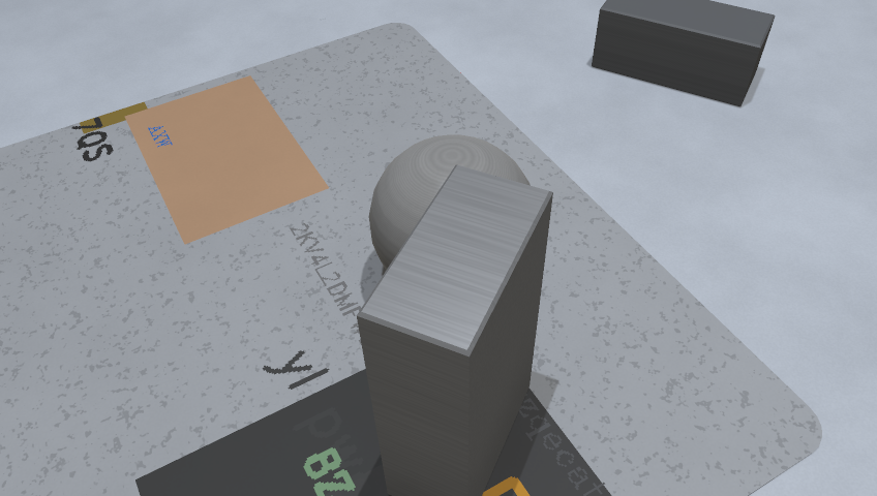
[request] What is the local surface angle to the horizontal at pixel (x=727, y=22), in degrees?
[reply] 0
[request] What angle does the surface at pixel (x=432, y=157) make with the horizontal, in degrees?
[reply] 10
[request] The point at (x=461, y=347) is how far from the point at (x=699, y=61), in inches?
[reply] 9
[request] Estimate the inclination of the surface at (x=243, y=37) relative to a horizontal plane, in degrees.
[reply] 0
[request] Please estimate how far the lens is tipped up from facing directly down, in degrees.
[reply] 42
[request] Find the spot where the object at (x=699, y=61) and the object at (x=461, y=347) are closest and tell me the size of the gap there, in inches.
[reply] 7
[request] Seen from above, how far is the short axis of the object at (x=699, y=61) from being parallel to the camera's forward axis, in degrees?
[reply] 29
